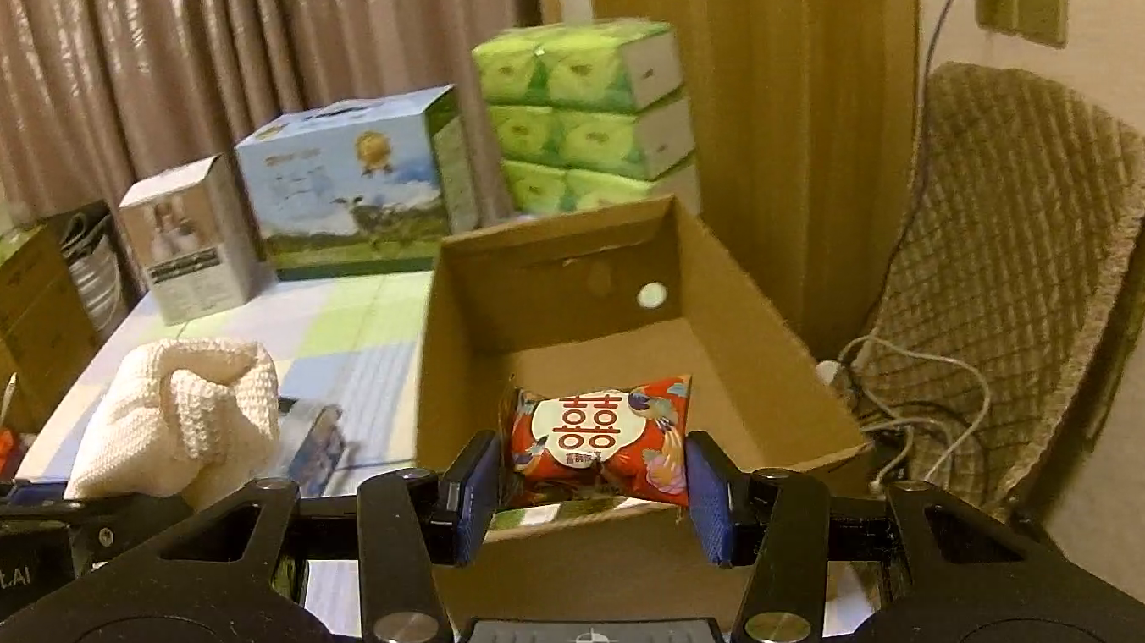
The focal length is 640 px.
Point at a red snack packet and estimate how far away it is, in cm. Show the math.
Position in the image: (609, 440)
Edges: (509, 440), (682, 440)
Span in pixels = 682 - 509 = 173 px
Real span ≈ 3.9 cm
Distance = focal length · real span / span in pixels = 640 · 3.9 / 173 = 14.4 cm
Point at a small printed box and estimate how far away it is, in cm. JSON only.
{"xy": [360, 184], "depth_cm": 71.3}
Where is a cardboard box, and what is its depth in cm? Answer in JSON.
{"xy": [539, 306], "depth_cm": 57.2}
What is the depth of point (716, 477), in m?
0.108
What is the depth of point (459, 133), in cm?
76.7
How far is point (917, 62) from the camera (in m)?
0.844
